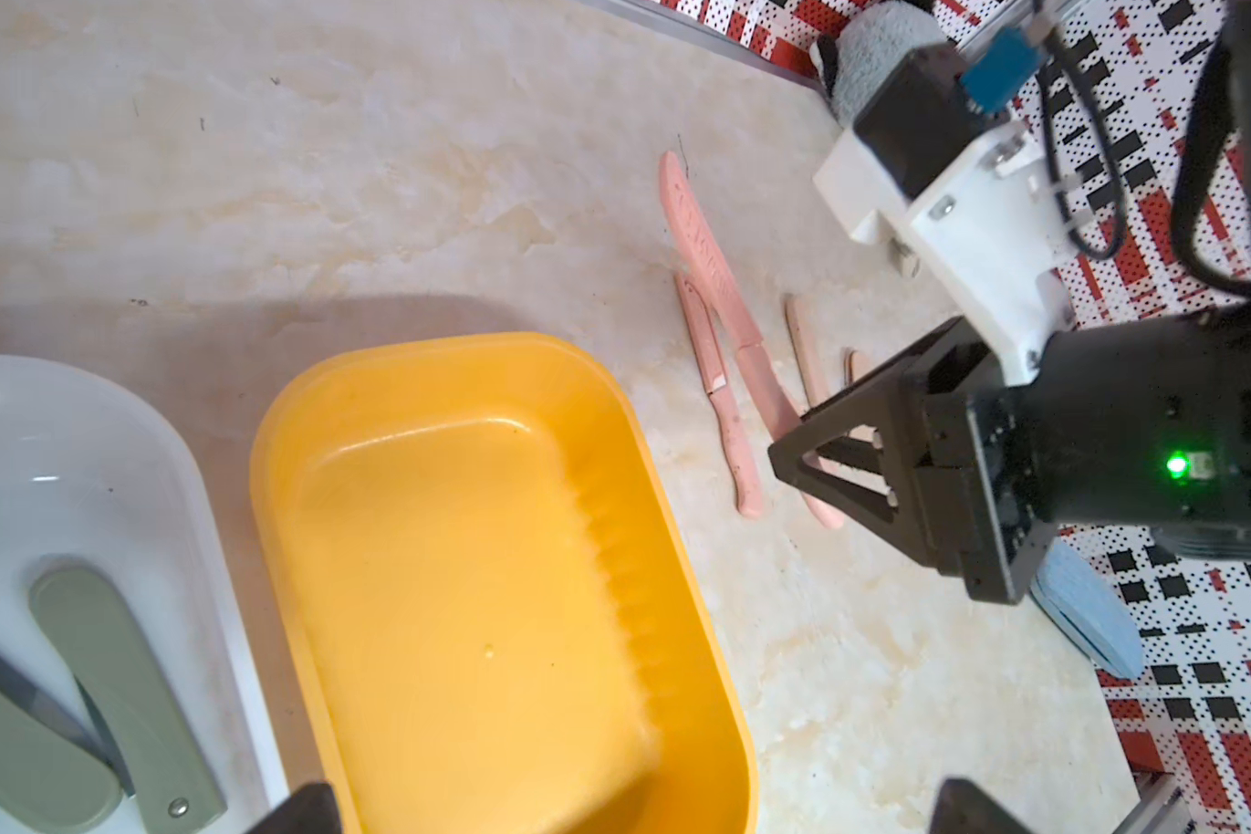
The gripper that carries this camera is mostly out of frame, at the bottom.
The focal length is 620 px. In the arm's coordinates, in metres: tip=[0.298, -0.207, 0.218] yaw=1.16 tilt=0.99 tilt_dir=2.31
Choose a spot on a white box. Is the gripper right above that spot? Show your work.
White box: at (203, 513)
Going straight down, the gripper lands at: (371, 770)
Gap right in the picture ≈ -0.074 m
Gap up in the picture ≈ 0.074 m
Picture right, in the arm's axes = (cos(yaw), sin(yaw)) = (cos(1.16), sin(1.16)) = (0.399, 0.917)
Picture up, in the arm's axes = (-sin(yaw), cos(yaw)) = (-0.917, 0.399)
Move = gap right × picture right + gap up × picture up = -0.074 × (0.399, 0.917) + 0.074 × (-0.917, 0.399) = (-0.097, -0.038) m
Target = tip + move = (0.298, -0.207) + (-0.097, -0.038) = (0.201, -0.245) m
Length of the move = √((-0.097)² + (-0.038)²) = 0.104 m
Lined up (within 0.02 m)? 0.104 ≥ 0.02, so no
